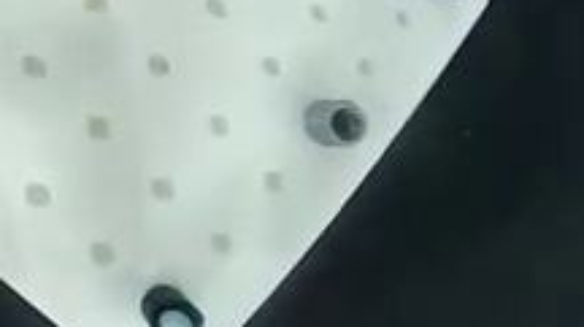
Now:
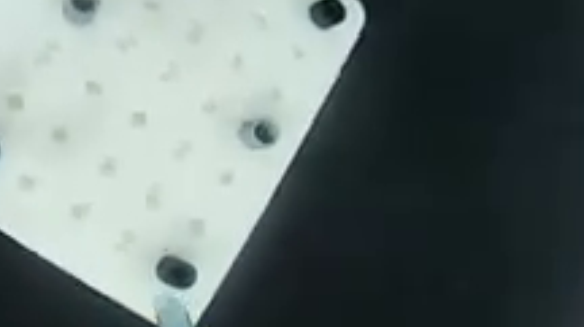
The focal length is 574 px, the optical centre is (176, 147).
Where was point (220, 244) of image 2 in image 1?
[249, 277]
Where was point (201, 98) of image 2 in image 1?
[258, 52]
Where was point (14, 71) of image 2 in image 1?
out of view
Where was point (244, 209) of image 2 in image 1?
[293, 231]
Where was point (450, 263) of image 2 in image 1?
out of view
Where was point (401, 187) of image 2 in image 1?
[494, 230]
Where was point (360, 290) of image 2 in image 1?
out of view
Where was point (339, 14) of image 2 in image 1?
out of view
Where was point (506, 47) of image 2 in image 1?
out of view
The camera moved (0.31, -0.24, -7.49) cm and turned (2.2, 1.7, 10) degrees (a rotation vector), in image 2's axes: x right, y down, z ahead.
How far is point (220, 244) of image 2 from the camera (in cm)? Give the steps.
Match in image 1: (249, 277)
Lens distortion: small
Corrected for the turn = (249, 277) rotated by (-2.2, -1.7, -10) degrees = (256, 286)
Shift in y = 286 - 244 = 42 px
Pixels from centre = 286 - 147 = 139 px
Depth = (focal length × move down - pixels from centre × move ahead) / shift = (574 × (-0.24) - 139 × (-7.49)) / 42 = (-137.76 - (-1041.11)) / 42 = 903.35 / 42 = 21.5 cm
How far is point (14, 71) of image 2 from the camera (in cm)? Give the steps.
Match in image 1: out of view, so can't triangulate
Depth by eye ≈ 19.2 cm
